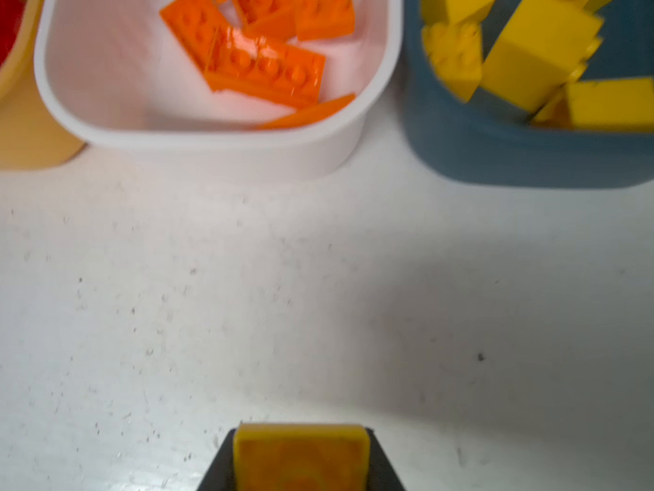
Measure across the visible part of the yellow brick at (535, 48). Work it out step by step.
Physical size ~ 4.3 cm
Opposite edges: (503, 30), (580, 75)
Size in pixels = sqrt((580 - 503)**2 + (75 - 30)**2) = 89 px
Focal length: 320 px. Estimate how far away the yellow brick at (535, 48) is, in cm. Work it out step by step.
Distance from the camera = focal length * physical size / size in pixels = 320 * 4.3 / 89 = 15.5 cm
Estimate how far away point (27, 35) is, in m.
0.147
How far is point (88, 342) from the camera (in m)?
0.186
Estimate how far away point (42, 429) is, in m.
0.179
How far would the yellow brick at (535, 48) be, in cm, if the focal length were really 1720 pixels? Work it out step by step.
Distance from the camera = focal length * physical size / size in pixels = 1720 * 4.3 / 89 = 83.1 cm
